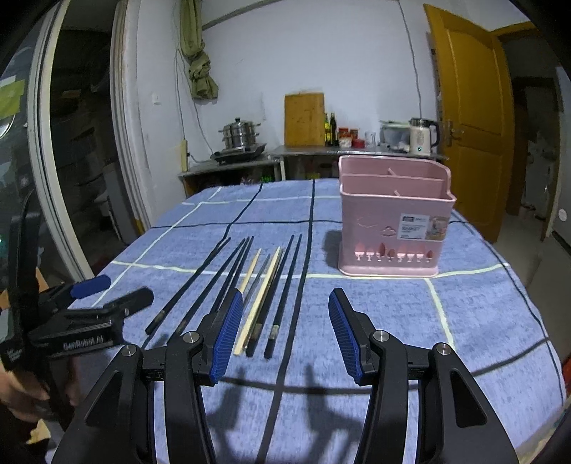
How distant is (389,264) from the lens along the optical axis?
0.852ft

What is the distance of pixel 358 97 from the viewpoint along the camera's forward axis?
53.44 inches

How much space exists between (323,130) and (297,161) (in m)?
0.314

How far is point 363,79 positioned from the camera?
127.1cm

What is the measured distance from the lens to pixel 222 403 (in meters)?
0.142

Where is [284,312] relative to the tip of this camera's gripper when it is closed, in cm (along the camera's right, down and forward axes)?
(0.0, 4.2, 10.4)

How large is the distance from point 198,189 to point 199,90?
84.7cm

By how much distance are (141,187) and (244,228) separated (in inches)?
44.09

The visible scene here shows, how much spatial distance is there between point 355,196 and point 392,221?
0.053 m

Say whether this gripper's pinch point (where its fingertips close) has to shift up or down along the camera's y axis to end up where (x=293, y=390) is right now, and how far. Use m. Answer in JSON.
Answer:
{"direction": "down", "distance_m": 0.087}

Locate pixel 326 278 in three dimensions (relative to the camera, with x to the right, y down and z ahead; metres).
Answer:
(0.054, 0.049, 0.275)

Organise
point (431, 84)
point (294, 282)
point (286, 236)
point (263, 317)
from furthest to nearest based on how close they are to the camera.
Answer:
point (431, 84)
point (286, 236)
point (294, 282)
point (263, 317)

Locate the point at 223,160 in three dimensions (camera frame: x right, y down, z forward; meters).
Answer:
(-0.407, -0.535, 1.371)

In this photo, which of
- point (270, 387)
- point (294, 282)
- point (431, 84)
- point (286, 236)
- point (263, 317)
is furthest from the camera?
point (431, 84)

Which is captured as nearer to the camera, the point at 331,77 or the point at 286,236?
the point at 286,236

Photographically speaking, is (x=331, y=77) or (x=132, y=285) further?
(x=331, y=77)

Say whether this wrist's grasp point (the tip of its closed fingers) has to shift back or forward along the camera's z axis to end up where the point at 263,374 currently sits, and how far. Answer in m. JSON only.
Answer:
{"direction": "forward", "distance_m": 0.038}

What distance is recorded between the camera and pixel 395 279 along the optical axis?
0.253m

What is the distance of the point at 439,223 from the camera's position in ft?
0.699

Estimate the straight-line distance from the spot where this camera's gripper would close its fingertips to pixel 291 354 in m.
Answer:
0.088

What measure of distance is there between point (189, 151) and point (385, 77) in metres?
1.624

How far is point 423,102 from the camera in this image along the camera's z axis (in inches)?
48.69

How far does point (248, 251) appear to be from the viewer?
35.6 centimetres

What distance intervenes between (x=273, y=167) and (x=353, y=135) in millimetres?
687

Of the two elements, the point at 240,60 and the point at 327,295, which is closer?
the point at 327,295

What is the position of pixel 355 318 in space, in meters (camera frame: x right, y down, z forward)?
(0.031, 0.034, 0.087)

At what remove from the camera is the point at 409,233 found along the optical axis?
231 millimetres
